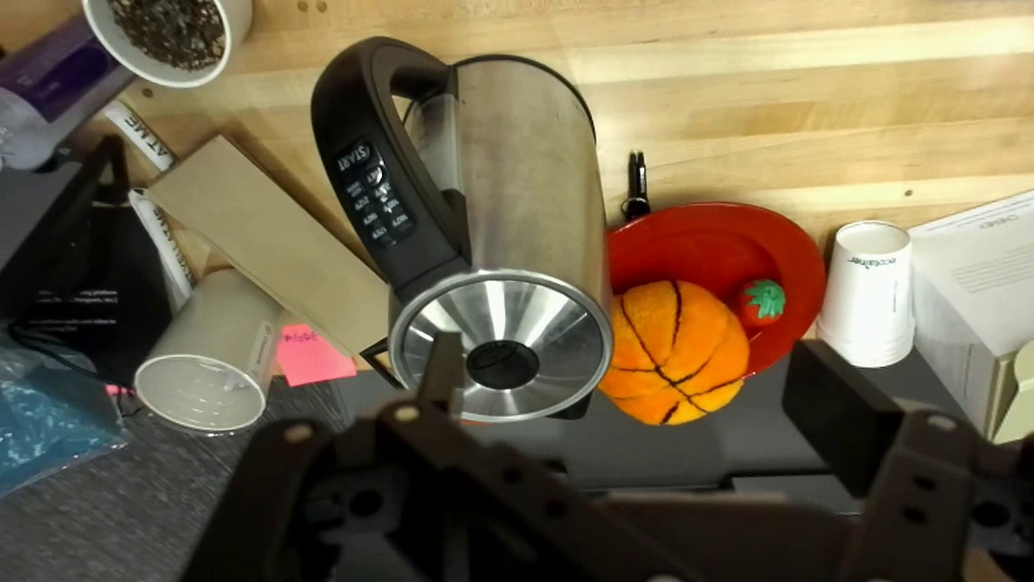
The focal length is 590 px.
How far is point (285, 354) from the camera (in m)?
0.620
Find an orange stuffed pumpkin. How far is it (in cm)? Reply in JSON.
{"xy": [670, 348], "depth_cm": 50.2}
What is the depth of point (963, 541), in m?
0.081
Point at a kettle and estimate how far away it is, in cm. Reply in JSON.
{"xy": [529, 178], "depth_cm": 32.0}
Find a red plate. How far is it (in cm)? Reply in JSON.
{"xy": [703, 235], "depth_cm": 53.3}
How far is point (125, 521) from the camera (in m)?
2.518
